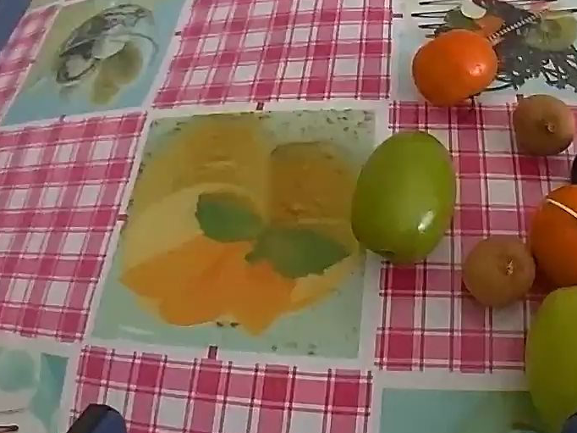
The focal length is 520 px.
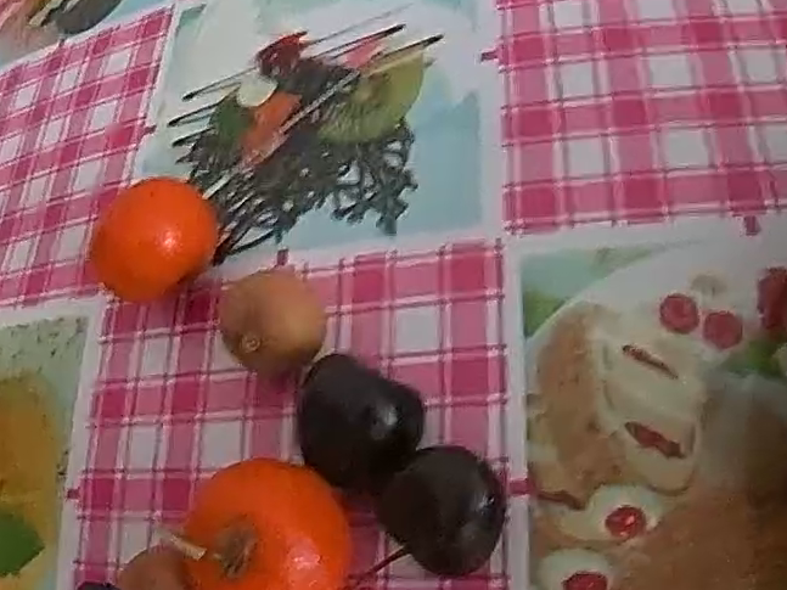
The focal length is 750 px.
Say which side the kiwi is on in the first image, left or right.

Right

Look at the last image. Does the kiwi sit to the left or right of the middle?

Left

